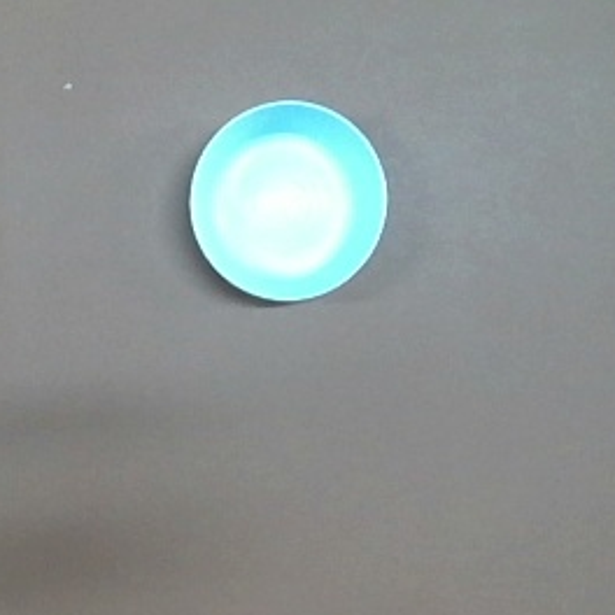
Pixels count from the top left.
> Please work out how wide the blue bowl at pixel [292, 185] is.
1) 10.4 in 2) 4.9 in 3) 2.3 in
2
